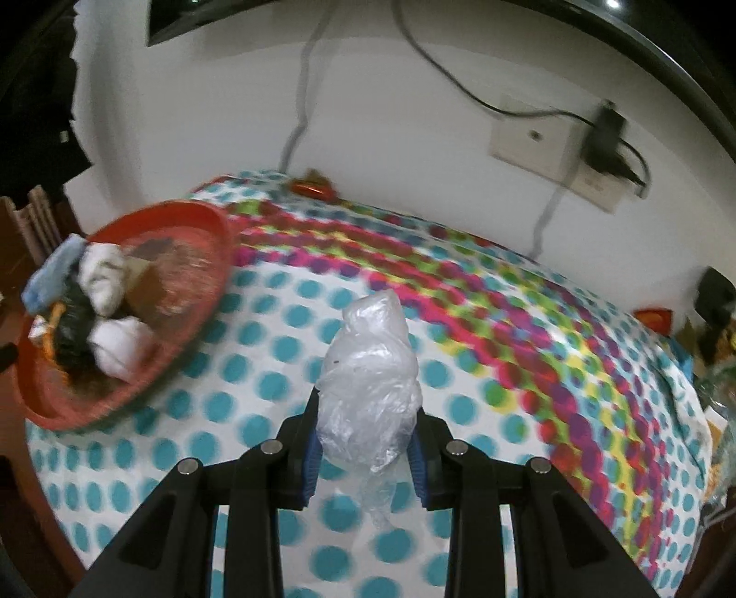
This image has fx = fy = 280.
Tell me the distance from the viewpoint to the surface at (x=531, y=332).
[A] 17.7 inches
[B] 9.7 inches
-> B
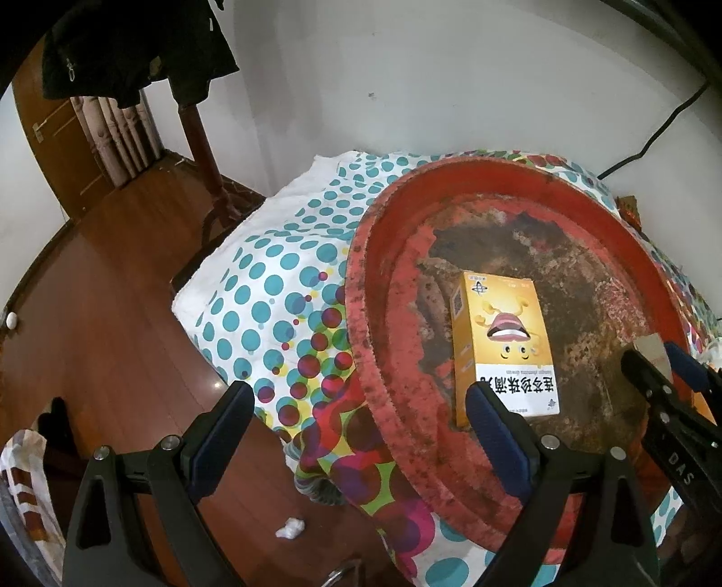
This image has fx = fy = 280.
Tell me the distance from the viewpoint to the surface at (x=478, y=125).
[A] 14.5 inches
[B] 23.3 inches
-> A
